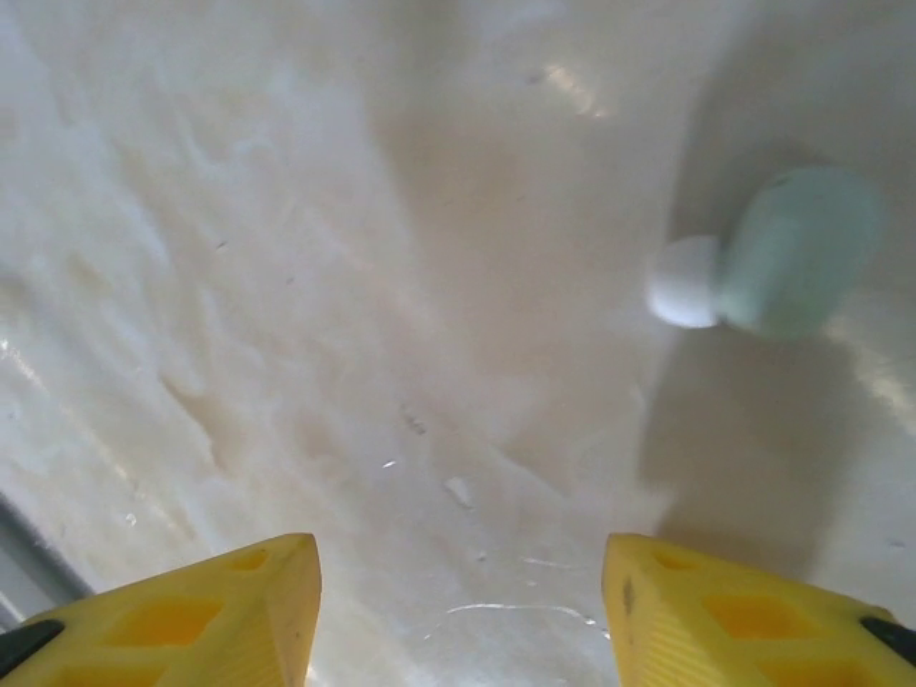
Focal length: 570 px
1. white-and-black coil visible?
No.
